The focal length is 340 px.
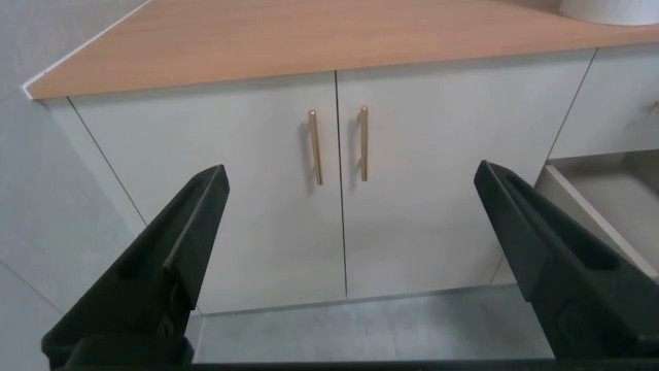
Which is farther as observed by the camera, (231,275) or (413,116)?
(231,275)

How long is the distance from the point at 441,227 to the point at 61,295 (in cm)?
71.0

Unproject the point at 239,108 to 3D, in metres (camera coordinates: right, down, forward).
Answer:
(-0.136, -0.123, 0.517)

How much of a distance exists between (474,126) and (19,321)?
28.48 inches

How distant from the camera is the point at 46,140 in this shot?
1.602 feet

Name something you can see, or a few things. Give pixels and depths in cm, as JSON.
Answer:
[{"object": "cabinet doors", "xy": [432, 196], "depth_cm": 68.6}]

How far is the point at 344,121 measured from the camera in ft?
1.797

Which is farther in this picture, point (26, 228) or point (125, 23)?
point (125, 23)

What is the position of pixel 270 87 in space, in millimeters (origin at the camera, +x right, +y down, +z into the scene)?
(-85, -150, 496)

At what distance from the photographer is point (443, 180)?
0.658m

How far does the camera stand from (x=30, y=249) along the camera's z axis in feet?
1.465

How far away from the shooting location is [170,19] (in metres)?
0.749

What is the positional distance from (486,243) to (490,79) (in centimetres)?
44.9

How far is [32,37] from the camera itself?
492 mm

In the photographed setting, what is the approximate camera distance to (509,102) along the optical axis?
54.7cm

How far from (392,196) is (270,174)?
24.9 cm

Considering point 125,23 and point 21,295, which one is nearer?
point 21,295

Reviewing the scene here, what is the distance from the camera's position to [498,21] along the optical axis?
1.903 ft
